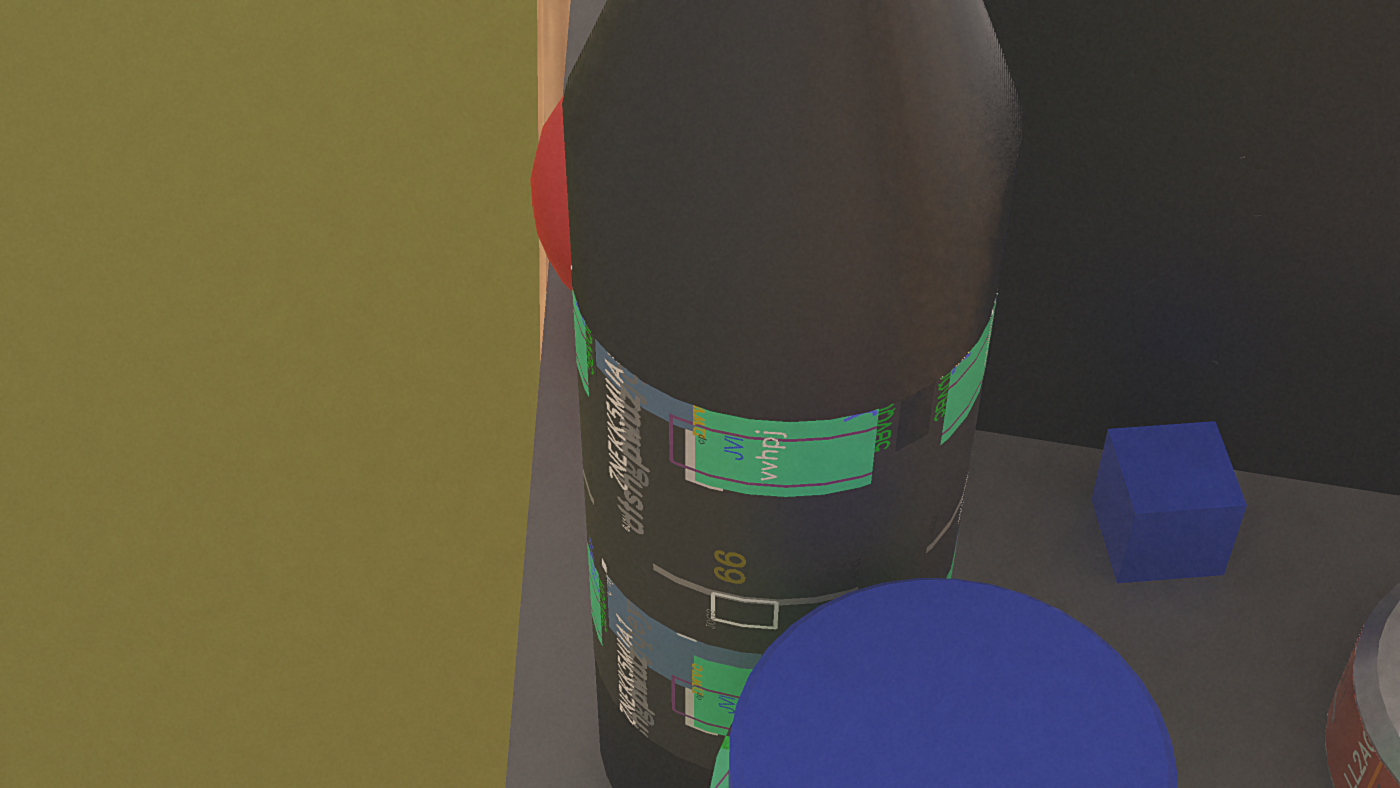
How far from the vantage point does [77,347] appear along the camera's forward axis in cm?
162.6

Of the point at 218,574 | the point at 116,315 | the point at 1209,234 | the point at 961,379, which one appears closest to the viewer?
the point at 961,379

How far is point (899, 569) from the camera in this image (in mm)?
366

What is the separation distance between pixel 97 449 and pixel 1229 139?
1264 millimetres

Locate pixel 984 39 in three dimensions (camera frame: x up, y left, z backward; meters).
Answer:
(0.055, -0.044, -0.305)

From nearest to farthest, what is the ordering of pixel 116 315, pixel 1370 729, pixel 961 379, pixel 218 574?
pixel 961 379
pixel 1370 729
pixel 218 574
pixel 116 315

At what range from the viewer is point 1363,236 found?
1.480 ft

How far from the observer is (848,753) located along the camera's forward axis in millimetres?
328

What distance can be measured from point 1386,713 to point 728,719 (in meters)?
0.146

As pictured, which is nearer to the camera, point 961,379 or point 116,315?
point 961,379

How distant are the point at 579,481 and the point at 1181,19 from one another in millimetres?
193

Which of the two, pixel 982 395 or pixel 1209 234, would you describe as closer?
pixel 1209 234

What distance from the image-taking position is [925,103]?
0.965 ft

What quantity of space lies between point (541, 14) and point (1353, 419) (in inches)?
11.77

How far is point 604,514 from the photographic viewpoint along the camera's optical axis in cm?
37.2

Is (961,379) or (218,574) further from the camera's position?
(218,574)

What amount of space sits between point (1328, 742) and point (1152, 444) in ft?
0.271

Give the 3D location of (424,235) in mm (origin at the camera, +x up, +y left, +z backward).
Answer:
(139, 242, -1721)

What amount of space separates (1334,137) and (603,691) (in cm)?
20.2

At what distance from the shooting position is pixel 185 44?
1.905 m

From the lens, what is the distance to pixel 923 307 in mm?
314

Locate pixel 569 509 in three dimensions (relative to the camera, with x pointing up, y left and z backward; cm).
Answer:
(-3.0, 3.4, -50.5)

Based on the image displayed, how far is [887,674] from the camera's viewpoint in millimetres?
339
